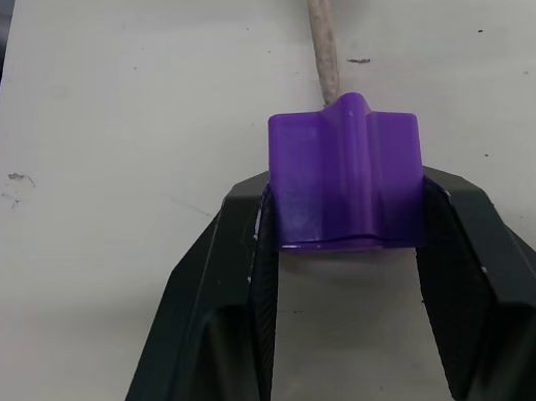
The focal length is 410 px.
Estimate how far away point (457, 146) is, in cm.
10.4
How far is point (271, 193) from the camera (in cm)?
8.3
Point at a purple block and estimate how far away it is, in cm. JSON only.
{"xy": [346, 169], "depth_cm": 7.9}
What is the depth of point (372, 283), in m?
0.09
